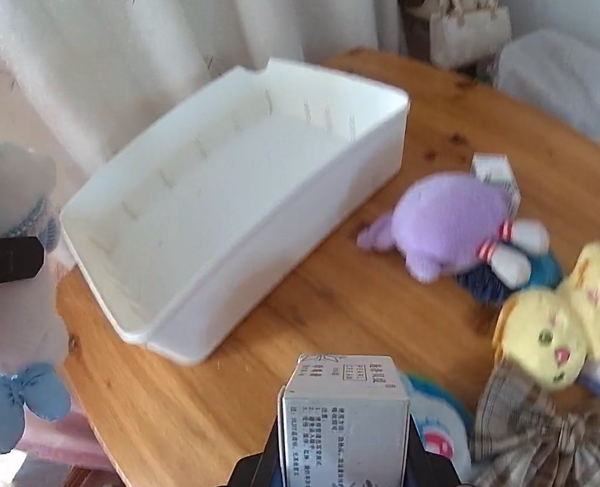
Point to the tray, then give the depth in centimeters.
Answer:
[220,191], 39.6 centimeters

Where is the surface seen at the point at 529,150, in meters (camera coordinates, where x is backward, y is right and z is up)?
(-0.371, 0.267, 0.129)

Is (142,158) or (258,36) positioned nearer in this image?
(142,158)

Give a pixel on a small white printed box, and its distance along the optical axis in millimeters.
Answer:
(345, 434), 80 millimeters

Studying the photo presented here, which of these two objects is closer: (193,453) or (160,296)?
(193,453)

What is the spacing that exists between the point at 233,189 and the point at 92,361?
0.231 m

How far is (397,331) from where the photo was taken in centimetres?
28.5

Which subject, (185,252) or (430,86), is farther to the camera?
(430,86)

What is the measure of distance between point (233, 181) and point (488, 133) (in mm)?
309

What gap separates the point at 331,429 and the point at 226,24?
598 millimetres

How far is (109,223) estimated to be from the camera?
367 mm

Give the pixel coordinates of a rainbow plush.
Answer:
(437, 422)

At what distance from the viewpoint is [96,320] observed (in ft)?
1.059

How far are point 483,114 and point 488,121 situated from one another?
1.7 cm

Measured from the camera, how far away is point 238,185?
40.0 cm

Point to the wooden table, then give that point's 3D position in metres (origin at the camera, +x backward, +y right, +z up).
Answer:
(196, 422), at (-0.288, -0.096, -0.154)

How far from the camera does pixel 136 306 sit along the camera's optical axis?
13.03 inches

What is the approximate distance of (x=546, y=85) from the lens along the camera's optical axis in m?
0.599

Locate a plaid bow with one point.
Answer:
[548,441]

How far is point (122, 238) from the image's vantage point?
369 mm

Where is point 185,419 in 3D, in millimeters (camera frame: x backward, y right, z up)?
(-290, -108, -151)

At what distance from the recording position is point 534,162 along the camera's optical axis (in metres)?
0.359

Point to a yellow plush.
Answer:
[565,321]
